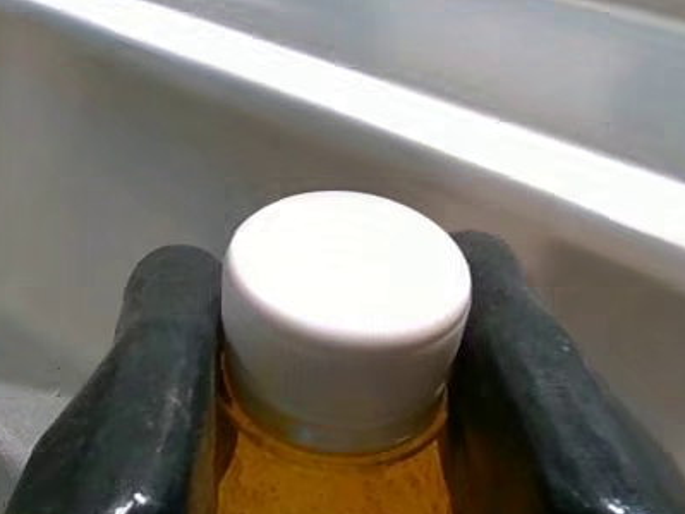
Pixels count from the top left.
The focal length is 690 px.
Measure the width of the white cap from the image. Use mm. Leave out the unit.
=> 26
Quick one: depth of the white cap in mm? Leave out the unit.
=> 74
